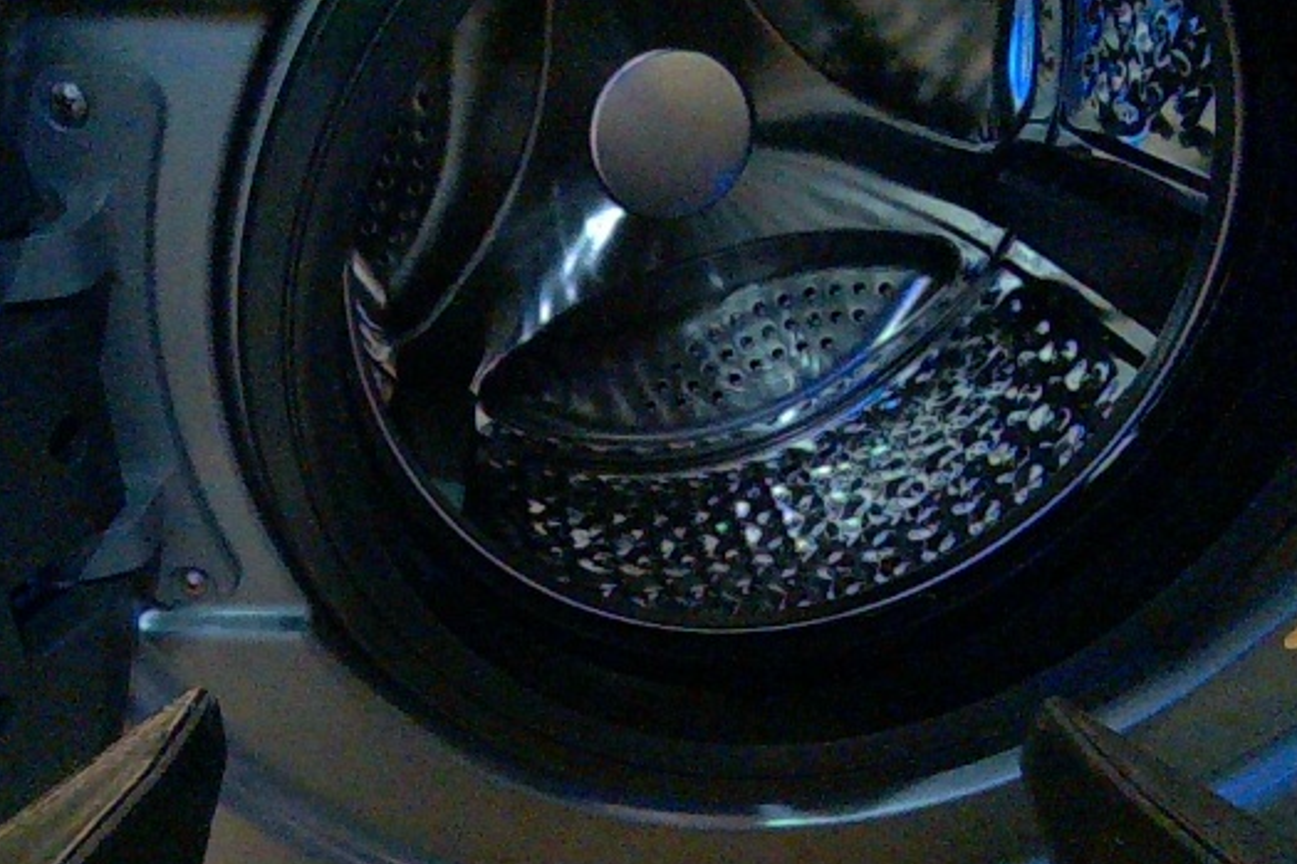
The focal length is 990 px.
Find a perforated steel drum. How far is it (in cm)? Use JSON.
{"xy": [798, 404], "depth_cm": 74.6}
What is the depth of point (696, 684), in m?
0.441
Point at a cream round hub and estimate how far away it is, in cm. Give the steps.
Position in the image: (672, 132)
Edge pixels: (670, 50), (670, 216)
Size in the image = 216 - 50 = 166 px
Real size ~ 10.8 cm
Depth = focal length * real size / size in the image = 990 * 10.8 / 166 = 64.4 cm
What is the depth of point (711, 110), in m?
0.653
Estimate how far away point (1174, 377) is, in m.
0.380
